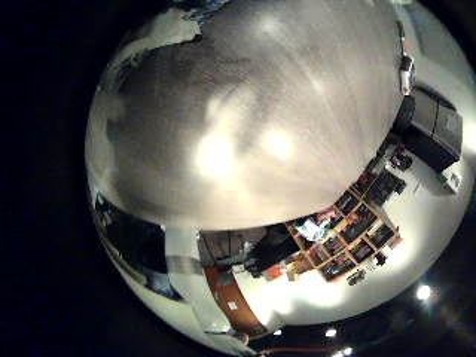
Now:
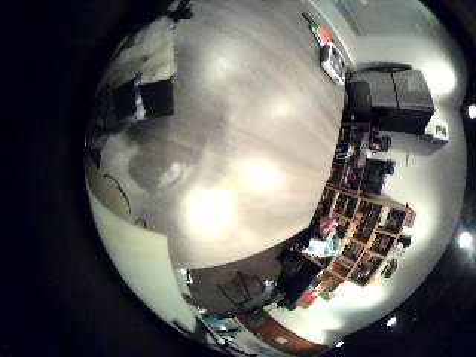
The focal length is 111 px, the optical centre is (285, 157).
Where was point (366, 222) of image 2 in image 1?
[357, 225]
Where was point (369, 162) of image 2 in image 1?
[385, 173]
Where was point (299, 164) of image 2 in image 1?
[359, 150]
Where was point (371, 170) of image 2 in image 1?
[383, 180]
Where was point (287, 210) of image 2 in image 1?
[331, 187]
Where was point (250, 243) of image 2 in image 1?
[293, 209]
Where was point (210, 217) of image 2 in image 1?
[285, 175]
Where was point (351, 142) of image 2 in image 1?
hidden
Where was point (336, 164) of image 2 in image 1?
hidden
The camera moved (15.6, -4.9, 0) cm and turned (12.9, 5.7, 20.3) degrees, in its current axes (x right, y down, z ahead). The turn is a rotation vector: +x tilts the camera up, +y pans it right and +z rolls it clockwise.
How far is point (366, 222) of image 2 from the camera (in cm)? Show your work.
In image 1: (357, 225)
Lens distortion: too large to triangulate
Depth by eye ≈ 137.7 cm
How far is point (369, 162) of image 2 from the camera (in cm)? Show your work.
In image 1: (385, 173)
Lens distortion: too large to triangulate
Depth by eye ≈ 152.4 cm
